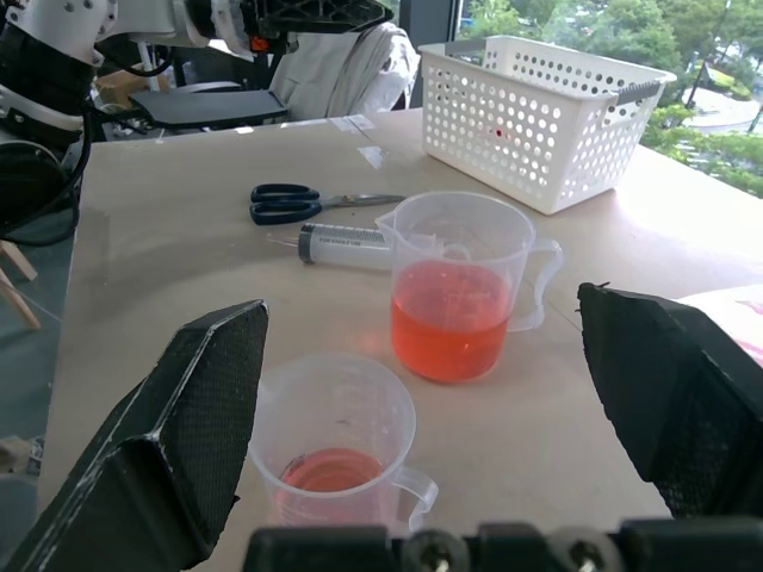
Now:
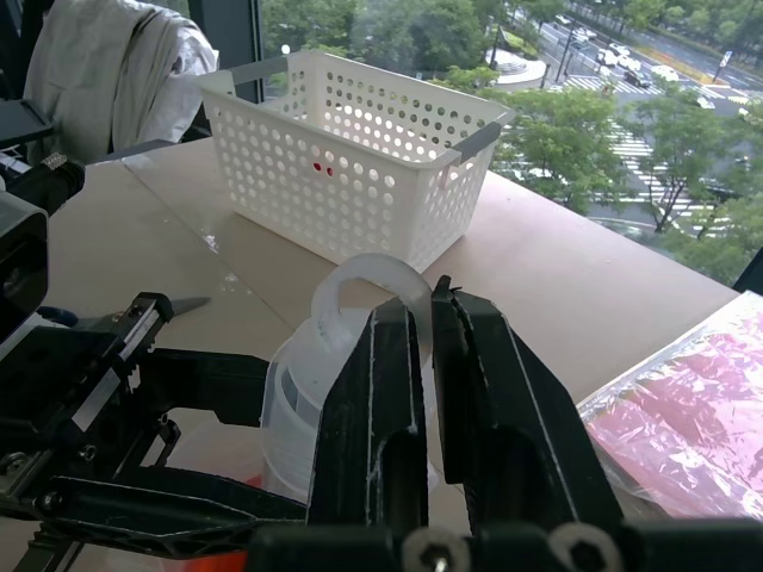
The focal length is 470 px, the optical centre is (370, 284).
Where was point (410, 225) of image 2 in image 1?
[567, 150]
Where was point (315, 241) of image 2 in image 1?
[487, 171]
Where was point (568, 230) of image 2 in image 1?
[720, 197]
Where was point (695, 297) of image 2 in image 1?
out of view
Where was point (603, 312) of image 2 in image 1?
[738, 253]
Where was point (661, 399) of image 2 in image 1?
out of view
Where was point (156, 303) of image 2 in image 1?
moved
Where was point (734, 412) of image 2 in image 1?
out of view
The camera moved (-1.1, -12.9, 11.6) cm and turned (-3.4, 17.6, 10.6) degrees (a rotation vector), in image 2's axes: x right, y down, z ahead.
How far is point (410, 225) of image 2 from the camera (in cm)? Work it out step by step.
In image 1: (567, 150)
Lens distortion: small
Corrected for the turn = (567, 150) rotated by (3.4, -17.6, -10.6) degrees = (387, 110)
Shift in y = 110 - 225 = -115 px
Pixels from centre = 110 - 284 = -174 px
Depth = (focal length * move down - pixels from centre * move ahead) / shift = (470 * (-12.9) - (-174) * 11.6) / (-115) = (-6063 - (-2018.4)) / (-115) = -4044.6 / (-115) = 35.2 cm
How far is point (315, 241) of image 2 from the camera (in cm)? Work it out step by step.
In image 1: (487, 171)
Lens distortion: small
Corrected for the turn = (487, 171) rotated by (3.4, -17.6, -10.6) degrees = (317, 137)
Shift in y = 137 - 241 = -104 px
Pixels from centre = 137 - 284 = -147 px
Depth = (focal length * move down - pixels from centre * move ahead) / shift = (470 * (-12.9) - (-147) * 11.6) / (-104) = (-6063 - (-1705.2)) / (-104) = -4357.8 / (-104) = 41.9 cm
